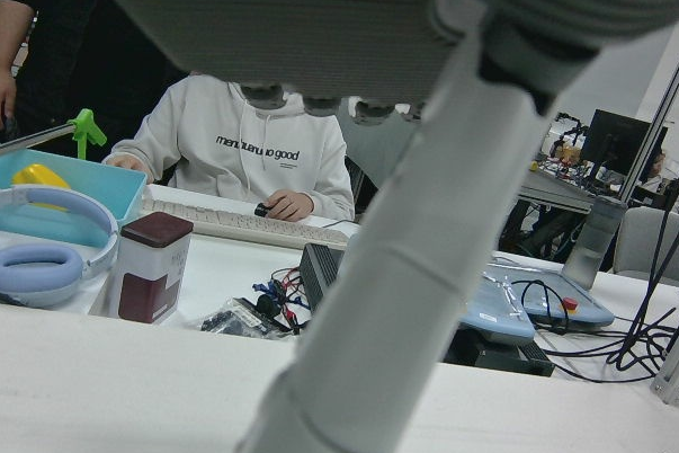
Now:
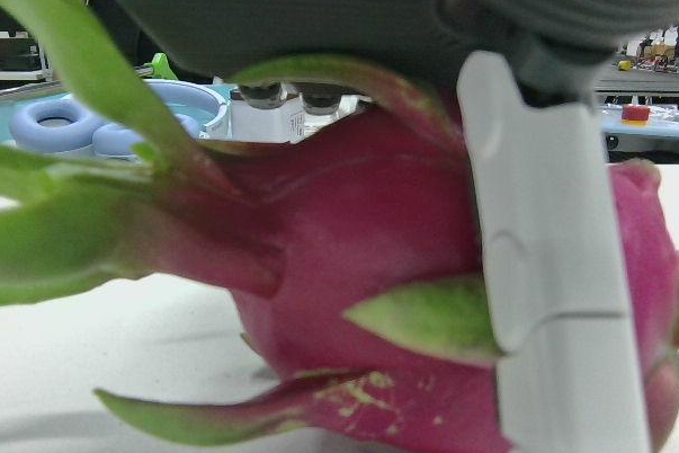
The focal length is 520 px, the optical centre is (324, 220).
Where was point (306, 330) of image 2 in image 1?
out of view
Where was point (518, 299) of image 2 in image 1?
out of view
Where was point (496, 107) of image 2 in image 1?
out of view
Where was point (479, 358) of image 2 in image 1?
out of view
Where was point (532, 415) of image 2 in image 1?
out of view
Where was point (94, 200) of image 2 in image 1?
out of view
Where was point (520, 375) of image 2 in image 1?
out of view
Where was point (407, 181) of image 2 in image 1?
out of view
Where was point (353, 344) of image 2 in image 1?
out of view
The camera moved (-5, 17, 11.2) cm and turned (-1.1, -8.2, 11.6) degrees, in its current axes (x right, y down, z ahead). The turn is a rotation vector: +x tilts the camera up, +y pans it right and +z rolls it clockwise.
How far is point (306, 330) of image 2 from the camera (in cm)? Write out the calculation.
Same point in image 1: out of view, so can't triangulate
Depth: about 10.2 cm
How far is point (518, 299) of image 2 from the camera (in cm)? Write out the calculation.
Same point in image 1: out of view, so can't triangulate
Depth: about 7.1 cm
